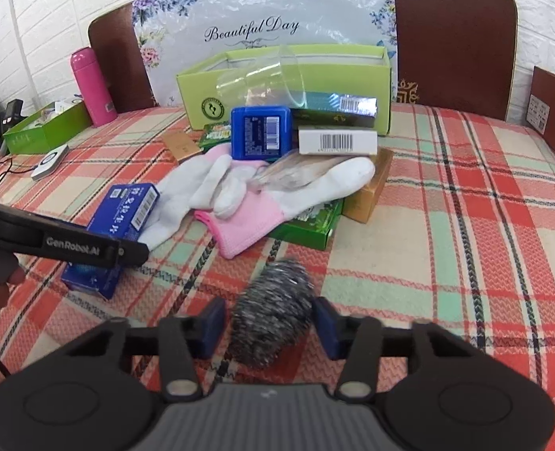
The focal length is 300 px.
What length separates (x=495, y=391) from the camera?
0.04m

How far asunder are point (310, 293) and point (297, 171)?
0.11 metres

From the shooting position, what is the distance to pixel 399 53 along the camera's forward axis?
0.38m

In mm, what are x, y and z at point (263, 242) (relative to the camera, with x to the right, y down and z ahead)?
(-11, 13, 228)

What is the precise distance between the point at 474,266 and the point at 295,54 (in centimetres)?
40.9

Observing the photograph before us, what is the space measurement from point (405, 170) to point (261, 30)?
0.34 m

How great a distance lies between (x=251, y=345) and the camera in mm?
122

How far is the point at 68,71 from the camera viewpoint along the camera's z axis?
1.887 ft

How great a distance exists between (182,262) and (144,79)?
0.51m

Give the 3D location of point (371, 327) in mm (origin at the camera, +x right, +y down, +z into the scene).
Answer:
(30, 32, 86)

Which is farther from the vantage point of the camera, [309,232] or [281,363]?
[309,232]

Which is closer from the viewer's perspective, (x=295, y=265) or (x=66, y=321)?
(x=295, y=265)

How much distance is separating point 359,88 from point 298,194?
0.17m

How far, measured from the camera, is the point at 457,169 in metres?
0.28

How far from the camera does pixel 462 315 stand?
0.16 m

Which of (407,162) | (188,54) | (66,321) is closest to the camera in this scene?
(66,321)

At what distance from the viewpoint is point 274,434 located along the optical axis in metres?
0.04

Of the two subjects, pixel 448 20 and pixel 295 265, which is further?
pixel 448 20

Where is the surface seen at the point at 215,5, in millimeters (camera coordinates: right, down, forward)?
(-103, -380, 395)

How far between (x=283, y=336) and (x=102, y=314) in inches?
5.95

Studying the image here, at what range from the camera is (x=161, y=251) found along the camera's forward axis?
0.766ft

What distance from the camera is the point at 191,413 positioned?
0.154 ft

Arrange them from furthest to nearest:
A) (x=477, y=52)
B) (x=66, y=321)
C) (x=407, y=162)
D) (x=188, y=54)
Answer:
(x=188, y=54)
(x=477, y=52)
(x=407, y=162)
(x=66, y=321)
